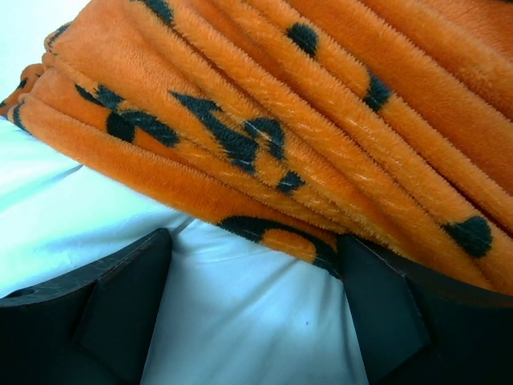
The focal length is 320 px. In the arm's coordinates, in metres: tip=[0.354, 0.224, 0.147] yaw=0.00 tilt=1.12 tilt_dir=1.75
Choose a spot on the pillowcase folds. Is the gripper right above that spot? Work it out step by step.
Pillowcase folds: at (321, 120)
Spot straight below the gripper: (248, 231)
Error right in the image ~ 0.041 m
Error up in the image ~ 0.032 m
Image right, in the arm's axes = (cos(yaw), sin(yaw)) = (cos(0.00), sin(0.00)) = (1.000, 0.000)
Image up, in the arm's axes = (-sin(yaw), cos(yaw)) = (0.000, 1.000)
Move = error right * image right + error up * image up = 0.041 * (1.000, 0.000) + 0.032 * (0.000, 1.000) = (0.041, 0.032) m
Target = tip + move = (0.354, 0.224) + (0.041, 0.032) = (0.395, 0.256) m
Length of the move = sqrt(0.041**2 + 0.032**2) = 0.052 m
Lined up (within 0.02 m)? 0.052 >= 0.02, so no
